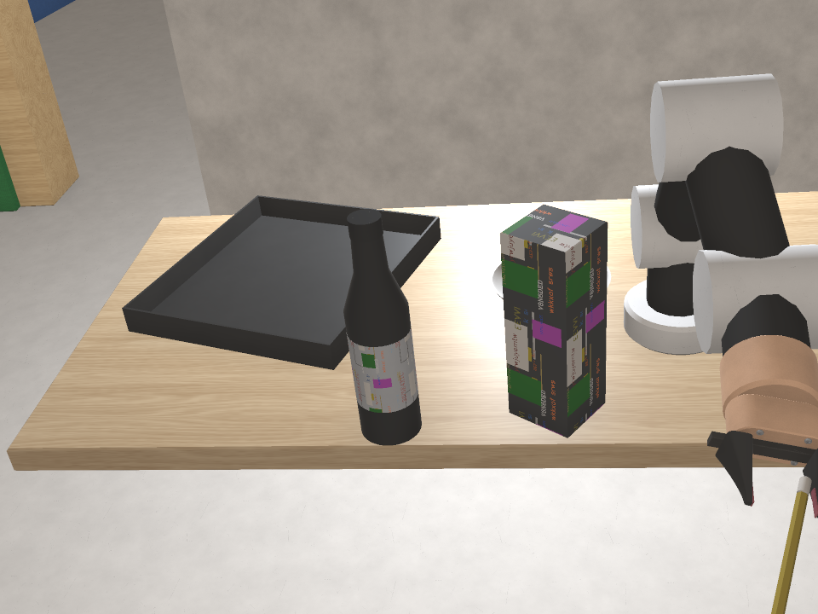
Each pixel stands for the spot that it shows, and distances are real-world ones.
the spot at 676,323 to the spot at 682,234 dist: 4.2 inches
the tray at pixel 274,280 distance from lens: 48.9 inches
distance from the box at pixel 555,317 to the bottle at pixel 380,338: 6.2 inches
spatial distance the spot at 514,292 to the tray at pixel 274,280: 17.1 inches
distance the spot at 273,566 to the spot at 397,556: 8.3 inches
the spot at 566,425 depth (from camera): 36.7 inches
